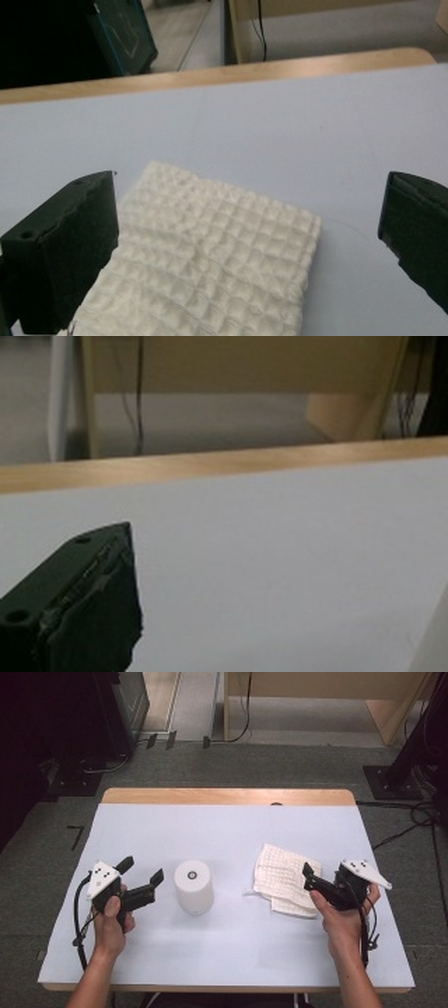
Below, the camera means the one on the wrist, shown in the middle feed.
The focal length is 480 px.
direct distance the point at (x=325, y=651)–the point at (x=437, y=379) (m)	1.47
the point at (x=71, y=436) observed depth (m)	1.80
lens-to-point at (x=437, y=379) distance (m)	1.50
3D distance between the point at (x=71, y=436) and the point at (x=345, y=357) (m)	1.04
